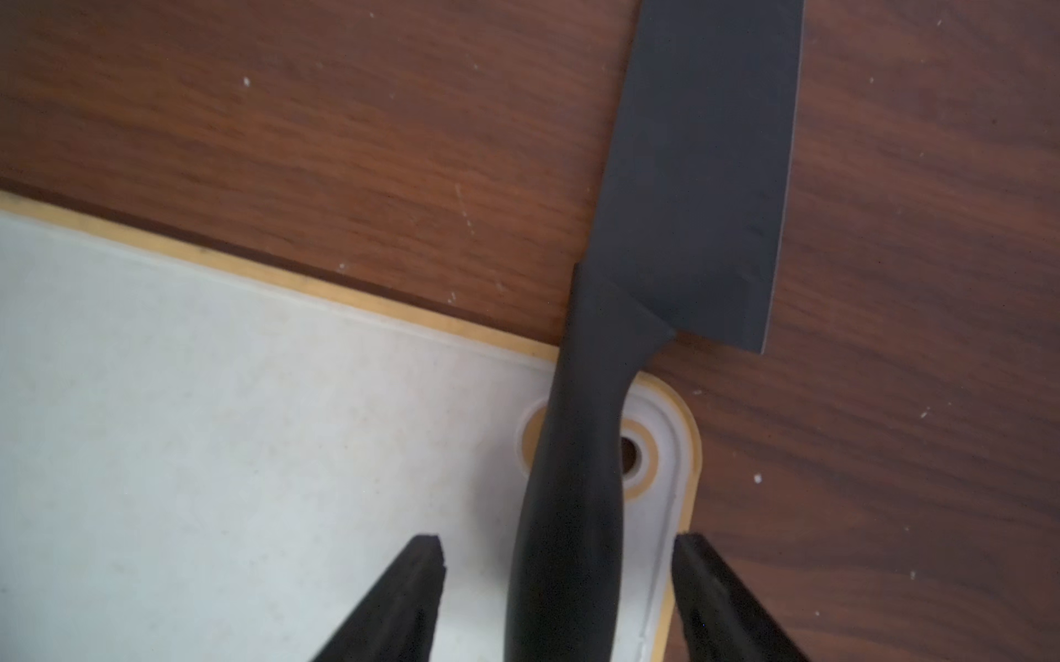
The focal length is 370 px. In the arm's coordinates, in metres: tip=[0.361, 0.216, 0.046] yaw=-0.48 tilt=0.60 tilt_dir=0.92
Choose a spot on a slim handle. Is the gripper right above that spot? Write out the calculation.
Slim handle: at (568, 539)
Going straight down, the gripper lands at: (537, 525)
Error right in the picture: about 0.009 m
Error up in the picture: about -0.003 m
Picture right, in the arm's axes = (cos(yaw), sin(yaw)) = (cos(-0.48), sin(-0.48)) = (0.887, -0.462)
Picture up, in the arm's axes = (-sin(yaw), cos(yaw)) = (0.462, 0.887)
Move = error right * picture right + error up * picture up = 0.009 * (0.887, -0.462) + (-0.003) * (0.462, 0.887) = (0.007, -0.007) m
Goal = tip + move = (0.361, 0.216) + (0.007, -0.007) = (0.368, 0.209) m
Length of the move = sqrt(0.007^2 + (-0.007)^2) = 0.010 m
Lined up (within 0.02 m)? 0.010 < 0.02, so yes
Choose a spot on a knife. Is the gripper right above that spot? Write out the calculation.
Knife: at (675, 267)
Going straight down, the gripper lands at: (537, 525)
Error right in the picture: about 0.050 m
Error up in the picture: about 0.076 m
Picture right, in the arm's axes = (cos(yaw), sin(yaw)) = (cos(-0.48), sin(-0.48)) = (0.887, -0.462)
Picture up, in the arm's axes = (-sin(yaw), cos(yaw)) = (0.462, 0.887)
Move = error right * picture right + error up * picture up = 0.050 * (0.887, -0.462) + 0.076 * (0.462, 0.887) = (0.079, 0.044) m
Goal = tip + move = (0.361, 0.216) + (0.079, 0.044) = (0.440, 0.260) m
Length of the move = sqrt(0.079^2 + 0.044^2) = 0.090 m
Lined up (within 0.02 m)? 0.090 >= 0.02, so no
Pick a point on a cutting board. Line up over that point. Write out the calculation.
Cutting board: at (252, 421)
Going straight down, the gripper lands at: (537, 525)
Error right in the picture: about -0.085 m
Error up in the picture: about 0.025 m
Picture right, in the arm's axes = (cos(yaw), sin(yaw)) = (cos(-0.48), sin(-0.48)) = (0.887, -0.462)
Picture up, in the arm's axes = (-sin(yaw), cos(yaw)) = (0.462, 0.887)
Move = error right * picture right + error up * picture up = -0.085 * (0.887, -0.462) + 0.025 * (0.462, 0.887) = (-0.064, 0.061) m
Goal = tip + move = (0.361, 0.216) + (-0.064, 0.061) = (0.297, 0.277) m
Length of the move = sqrt((-0.064)^2 + 0.061^2) = 0.088 m
Lined up to begin with (within 0.02 m)? 0.088 >= 0.02, so no
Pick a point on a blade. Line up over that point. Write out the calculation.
Blade: at (693, 191)
Going straight down, the gripper lands at: (537, 525)
Error right in the picture: about 0.056 m
Error up in the picture: about 0.102 m
Picture right, in the arm's axes = (cos(yaw), sin(yaw)) = (cos(-0.48), sin(-0.48)) = (0.887, -0.462)
Picture up, in the arm's axes = (-sin(yaw), cos(yaw)) = (0.462, 0.887)
Move = error right * picture right + error up * picture up = 0.056 * (0.887, -0.462) + 0.102 * (0.462, 0.887) = (0.097, 0.065) m
Goal = tip + move = (0.361, 0.216) + (0.097, 0.065) = (0.458, 0.281) m
Length of the move = sqrt(0.097^2 + 0.065^2) = 0.117 m
Lined up to begin with (within 0.02 m)? 0.117 >= 0.02, so no
